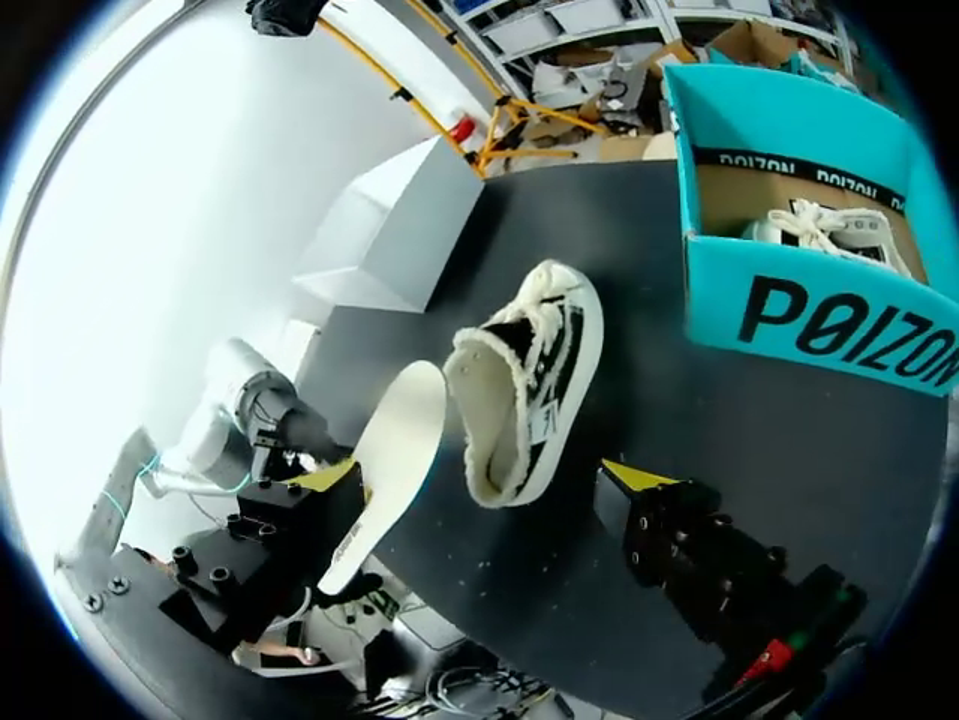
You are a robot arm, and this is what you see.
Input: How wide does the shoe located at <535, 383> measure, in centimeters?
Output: 13.1 centimeters.
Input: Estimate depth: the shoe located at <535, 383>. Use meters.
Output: 0.249 meters.
